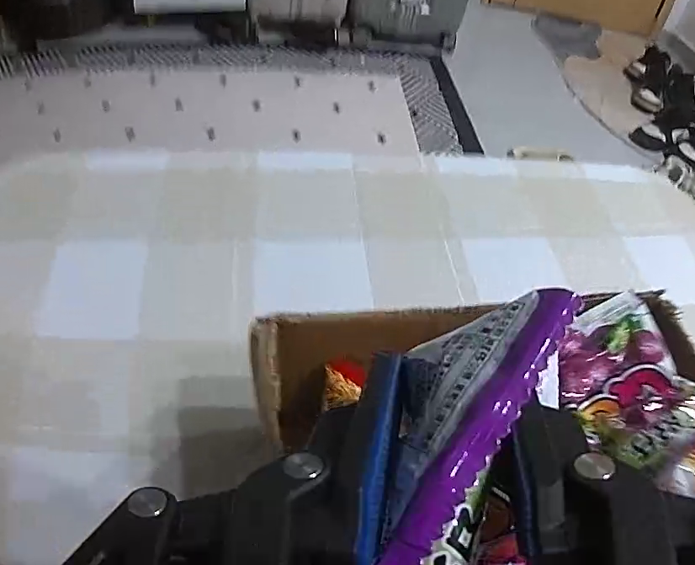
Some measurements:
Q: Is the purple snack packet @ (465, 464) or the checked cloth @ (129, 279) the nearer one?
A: purple snack packet
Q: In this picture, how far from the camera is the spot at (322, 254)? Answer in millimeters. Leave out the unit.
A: 400
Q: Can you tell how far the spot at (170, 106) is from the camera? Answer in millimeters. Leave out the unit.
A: 1466
